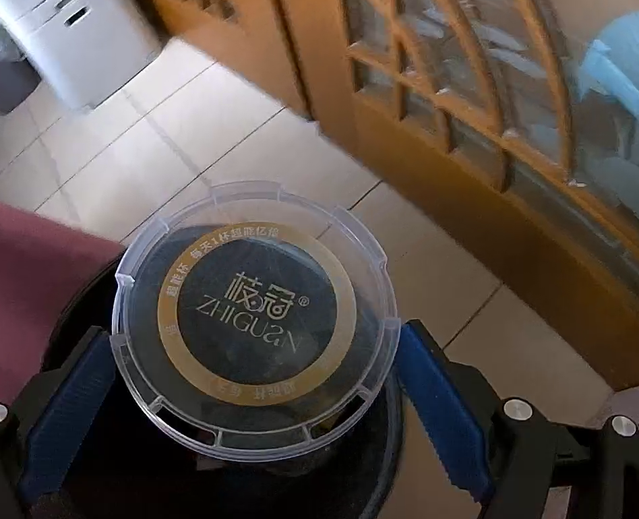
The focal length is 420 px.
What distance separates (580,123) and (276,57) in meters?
0.58

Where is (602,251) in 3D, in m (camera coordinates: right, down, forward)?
(0.347, 0.001, 0.419)

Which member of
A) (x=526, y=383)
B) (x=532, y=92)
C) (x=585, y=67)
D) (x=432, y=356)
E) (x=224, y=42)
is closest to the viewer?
(x=432, y=356)

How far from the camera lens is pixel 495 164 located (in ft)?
1.61

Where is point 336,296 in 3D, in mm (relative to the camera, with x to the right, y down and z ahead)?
(5, 11, 119)

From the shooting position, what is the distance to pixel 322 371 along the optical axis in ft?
0.36

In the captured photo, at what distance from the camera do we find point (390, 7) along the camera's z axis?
402 mm

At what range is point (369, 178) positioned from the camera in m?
0.79

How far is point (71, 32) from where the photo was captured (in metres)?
0.83

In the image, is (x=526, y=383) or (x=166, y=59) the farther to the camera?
(x=166, y=59)

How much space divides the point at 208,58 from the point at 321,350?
1.12m

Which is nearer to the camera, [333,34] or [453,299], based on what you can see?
[333,34]

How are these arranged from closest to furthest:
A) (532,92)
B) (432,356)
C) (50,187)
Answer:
(432,356), (532,92), (50,187)

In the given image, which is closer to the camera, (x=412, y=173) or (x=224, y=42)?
(x=412, y=173)

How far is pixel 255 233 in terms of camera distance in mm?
125

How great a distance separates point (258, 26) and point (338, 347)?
0.73 m

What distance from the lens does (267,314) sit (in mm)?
114

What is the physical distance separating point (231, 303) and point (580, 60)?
369 mm

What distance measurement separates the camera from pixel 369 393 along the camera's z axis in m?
0.11

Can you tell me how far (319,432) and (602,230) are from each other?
0.45 m

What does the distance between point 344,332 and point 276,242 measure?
0.03 meters

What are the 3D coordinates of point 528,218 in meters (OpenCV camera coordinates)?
(0.272, -0.046, 0.487)

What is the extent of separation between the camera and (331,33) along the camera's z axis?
0.53 m
